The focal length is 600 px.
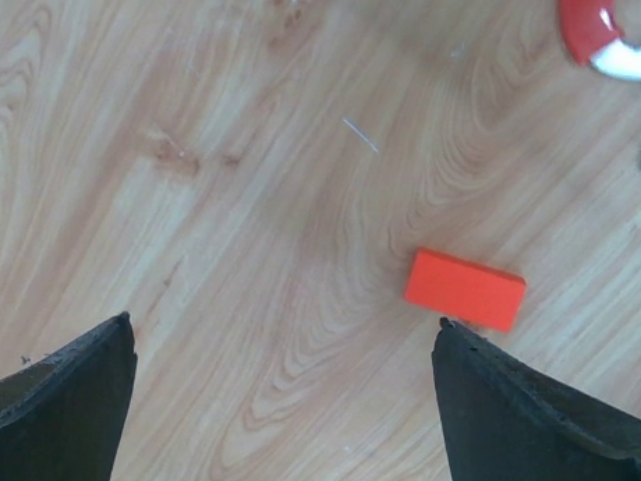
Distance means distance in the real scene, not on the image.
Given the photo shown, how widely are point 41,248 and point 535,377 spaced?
0.303 m

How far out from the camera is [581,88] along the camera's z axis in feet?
0.863

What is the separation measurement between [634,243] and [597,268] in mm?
19

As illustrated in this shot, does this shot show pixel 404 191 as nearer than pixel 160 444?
Yes

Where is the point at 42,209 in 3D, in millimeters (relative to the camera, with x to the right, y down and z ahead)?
(-156, -17, 331)

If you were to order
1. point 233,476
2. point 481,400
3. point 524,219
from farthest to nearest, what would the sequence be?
point 233,476, point 524,219, point 481,400

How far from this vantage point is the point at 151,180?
31.3cm

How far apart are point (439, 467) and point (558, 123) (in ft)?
0.587

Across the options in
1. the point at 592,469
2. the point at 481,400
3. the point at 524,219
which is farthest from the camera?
the point at 524,219

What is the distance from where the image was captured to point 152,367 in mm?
336

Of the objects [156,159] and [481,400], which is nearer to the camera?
[481,400]

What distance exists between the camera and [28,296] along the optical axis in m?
0.344

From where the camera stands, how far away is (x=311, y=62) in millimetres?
284

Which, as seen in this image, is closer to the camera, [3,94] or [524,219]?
[524,219]

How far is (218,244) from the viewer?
313mm

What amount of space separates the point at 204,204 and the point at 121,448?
161 millimetres

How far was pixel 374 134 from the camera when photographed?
285 millimetres

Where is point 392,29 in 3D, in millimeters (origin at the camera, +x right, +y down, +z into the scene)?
(32, -94, 274)

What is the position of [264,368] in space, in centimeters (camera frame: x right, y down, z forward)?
(-3.1, 6.9, 32.1)

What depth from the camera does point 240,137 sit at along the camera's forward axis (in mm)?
299

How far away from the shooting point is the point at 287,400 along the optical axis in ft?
1.056

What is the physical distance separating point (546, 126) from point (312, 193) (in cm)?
10.9

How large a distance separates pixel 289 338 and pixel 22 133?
0.184 m
